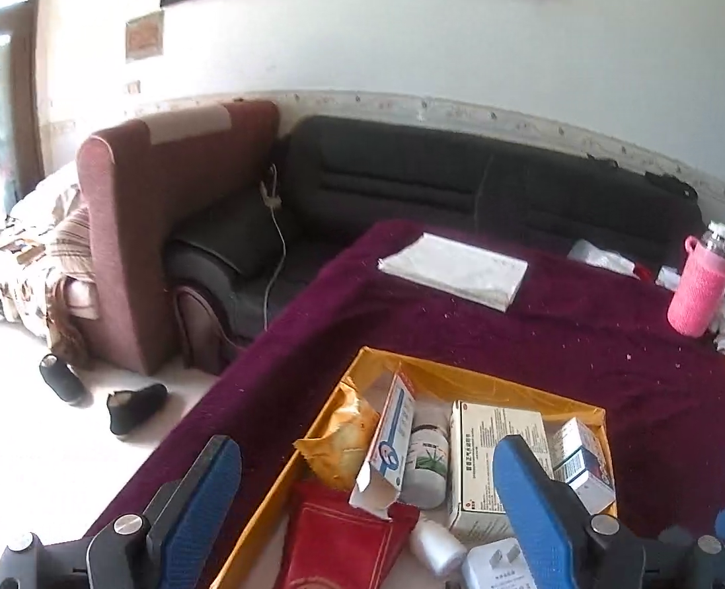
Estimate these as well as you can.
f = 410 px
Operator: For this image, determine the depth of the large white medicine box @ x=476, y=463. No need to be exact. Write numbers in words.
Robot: Twenty-four centimetres.
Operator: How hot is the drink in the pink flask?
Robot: Can't tell from a photo
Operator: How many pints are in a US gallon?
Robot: There are 8 pints in a US gallon.
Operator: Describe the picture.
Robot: A gripper hovers over a yellow-edged box of cartons and bottles on a purple cloth, with a black sofa behind it and a pair of dark shoes on the floor.
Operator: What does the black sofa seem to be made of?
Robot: Leather or imitation leather
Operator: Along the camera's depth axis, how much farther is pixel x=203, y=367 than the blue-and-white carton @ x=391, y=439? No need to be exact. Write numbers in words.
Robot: One hundred sixteen centimetres.
